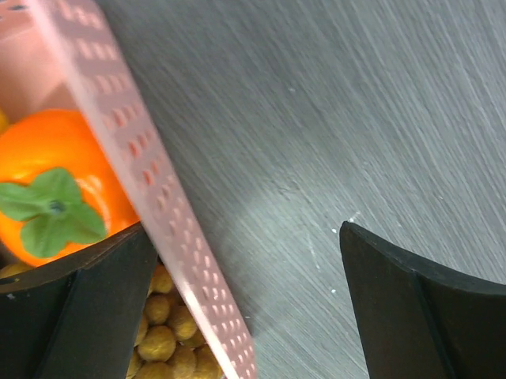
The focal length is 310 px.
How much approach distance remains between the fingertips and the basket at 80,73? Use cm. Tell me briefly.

Something like 1.5 cm.

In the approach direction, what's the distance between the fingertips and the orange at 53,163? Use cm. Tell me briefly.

I'd say 1.0 cm.

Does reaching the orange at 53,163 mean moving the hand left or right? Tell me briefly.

Going by the photo, left.

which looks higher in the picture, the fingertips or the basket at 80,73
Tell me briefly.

The basket at 80,73 is higher in the picture.

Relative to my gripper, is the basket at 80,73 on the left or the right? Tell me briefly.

Left, no doubt.

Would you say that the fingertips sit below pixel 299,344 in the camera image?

No.

